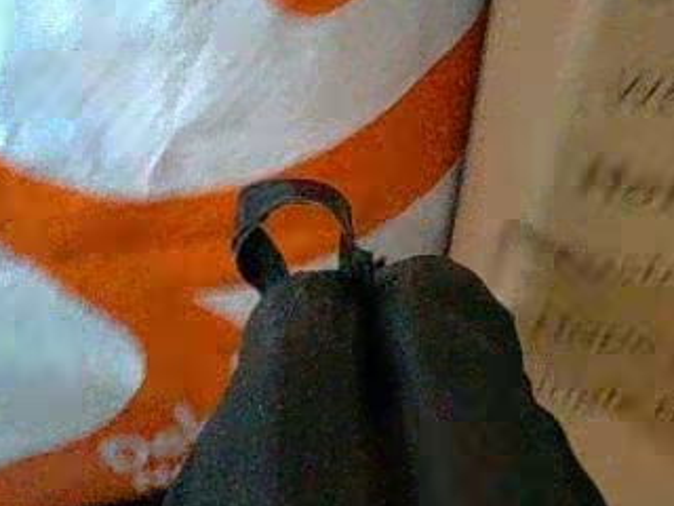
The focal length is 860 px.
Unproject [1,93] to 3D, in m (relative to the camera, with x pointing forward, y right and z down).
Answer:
(0.174, -0.071, -0.033)

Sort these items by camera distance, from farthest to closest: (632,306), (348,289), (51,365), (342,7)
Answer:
1. (51,365)
2. (342,7)
3. (632,306)
4. (348,289)

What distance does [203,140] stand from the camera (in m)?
0.190

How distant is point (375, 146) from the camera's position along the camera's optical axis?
208mm

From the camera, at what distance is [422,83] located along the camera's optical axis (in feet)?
0.667

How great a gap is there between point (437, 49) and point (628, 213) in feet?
0.326

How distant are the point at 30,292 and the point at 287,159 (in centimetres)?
7.4

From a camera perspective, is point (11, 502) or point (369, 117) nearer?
point (369, 117)

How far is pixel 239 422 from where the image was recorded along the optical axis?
2.67 inches

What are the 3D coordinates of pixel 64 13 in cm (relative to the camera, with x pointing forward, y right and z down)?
(16.5, -5.4, -4.7)

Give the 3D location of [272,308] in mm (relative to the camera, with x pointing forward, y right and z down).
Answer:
(83, -6, 5)

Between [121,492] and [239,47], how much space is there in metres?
0.164

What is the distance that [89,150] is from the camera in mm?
186

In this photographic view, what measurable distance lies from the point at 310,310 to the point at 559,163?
0.147ft

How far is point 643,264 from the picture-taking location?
117 millimetres

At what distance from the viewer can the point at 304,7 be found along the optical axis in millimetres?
176

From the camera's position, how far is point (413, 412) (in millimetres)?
69

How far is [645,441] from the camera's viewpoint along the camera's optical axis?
0.143 m

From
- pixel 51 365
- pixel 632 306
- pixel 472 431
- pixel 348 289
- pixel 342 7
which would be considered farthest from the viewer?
pixel 51 365

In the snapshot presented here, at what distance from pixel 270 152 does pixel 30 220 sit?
0.059 metres

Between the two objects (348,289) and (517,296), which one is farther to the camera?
(517,296)

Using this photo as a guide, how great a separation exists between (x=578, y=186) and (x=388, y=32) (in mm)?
91

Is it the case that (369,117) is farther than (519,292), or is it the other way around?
(369,117)
